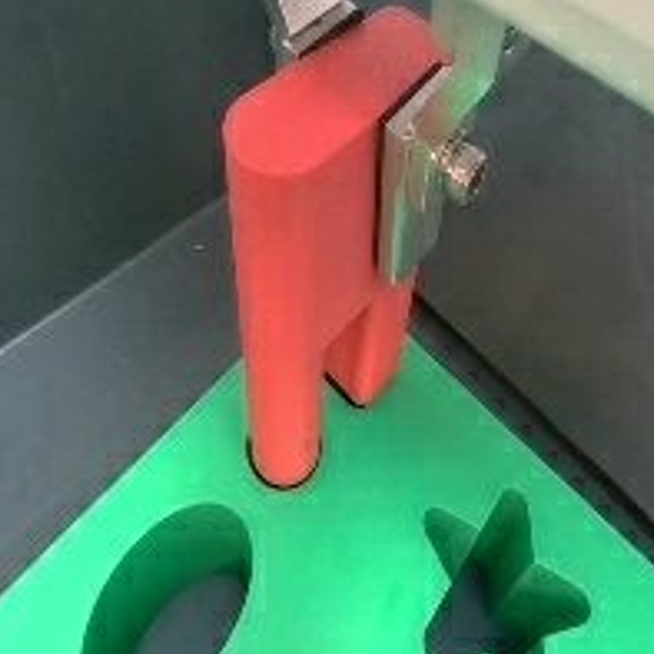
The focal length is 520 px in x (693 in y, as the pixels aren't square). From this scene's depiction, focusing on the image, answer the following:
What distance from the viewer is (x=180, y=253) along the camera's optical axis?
298mm

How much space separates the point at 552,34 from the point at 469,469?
0.452 feet

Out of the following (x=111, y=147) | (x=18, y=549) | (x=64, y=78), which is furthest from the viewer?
(x=111, y=147)

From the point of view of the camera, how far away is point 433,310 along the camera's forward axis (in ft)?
0.946

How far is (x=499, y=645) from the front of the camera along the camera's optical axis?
0.678 ft

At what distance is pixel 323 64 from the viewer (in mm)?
120

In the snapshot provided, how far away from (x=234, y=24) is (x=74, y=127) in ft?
0.315

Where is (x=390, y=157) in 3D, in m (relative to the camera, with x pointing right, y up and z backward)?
(0.014, 0.028, -0.113)

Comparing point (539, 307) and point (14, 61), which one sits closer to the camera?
point (14, 61)

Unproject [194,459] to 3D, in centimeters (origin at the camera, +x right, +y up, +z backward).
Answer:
(-4.6, -3.5, -18.2)

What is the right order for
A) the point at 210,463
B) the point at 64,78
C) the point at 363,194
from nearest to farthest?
the point at 363,194
the point at 210,463
the point at 64,78

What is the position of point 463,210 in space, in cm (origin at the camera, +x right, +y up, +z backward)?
(7.3, 4.7, -27.4)

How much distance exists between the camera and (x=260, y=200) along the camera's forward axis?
0.105 metres

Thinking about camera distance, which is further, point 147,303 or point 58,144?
point 147,303

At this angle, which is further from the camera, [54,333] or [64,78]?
[54,333]

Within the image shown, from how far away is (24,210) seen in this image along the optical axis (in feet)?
0.809

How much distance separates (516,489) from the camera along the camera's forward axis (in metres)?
0.186

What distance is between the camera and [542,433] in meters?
0.256

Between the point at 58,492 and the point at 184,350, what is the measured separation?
2.93 inches

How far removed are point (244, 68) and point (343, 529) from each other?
0.215 m

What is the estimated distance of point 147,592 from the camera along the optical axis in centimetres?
18.5

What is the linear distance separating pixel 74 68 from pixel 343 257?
184mm

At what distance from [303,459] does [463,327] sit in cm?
13.5
